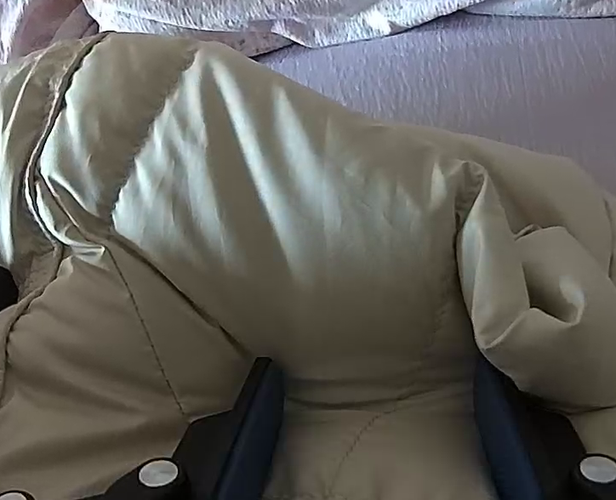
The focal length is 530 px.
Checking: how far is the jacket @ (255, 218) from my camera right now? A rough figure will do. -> about 109mm
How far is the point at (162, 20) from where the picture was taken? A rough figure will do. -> about 295mm
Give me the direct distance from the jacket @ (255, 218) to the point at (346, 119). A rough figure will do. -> about 29mm
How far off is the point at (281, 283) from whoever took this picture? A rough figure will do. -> about 108mm
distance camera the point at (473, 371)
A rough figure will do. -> about 108mm
